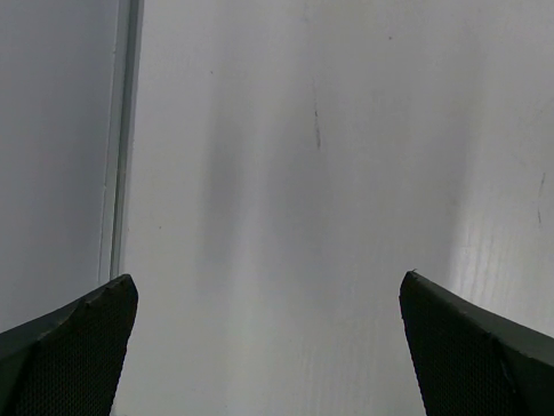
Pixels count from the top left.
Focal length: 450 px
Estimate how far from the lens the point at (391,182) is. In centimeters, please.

Approx. 25.1 centimeters.

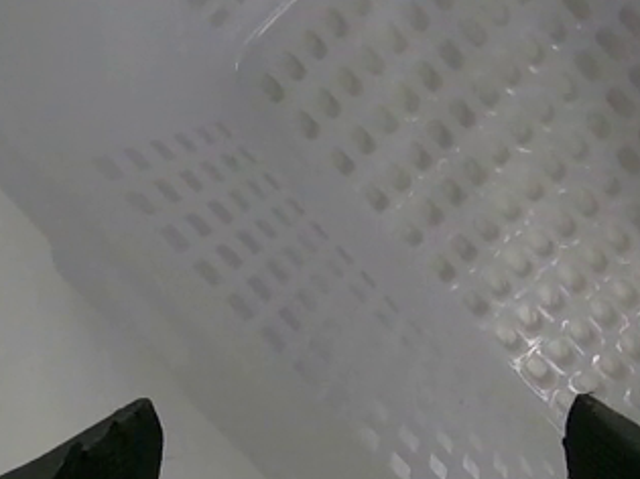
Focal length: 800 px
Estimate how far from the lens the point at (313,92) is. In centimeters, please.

Approx. 25.9 centimeters.

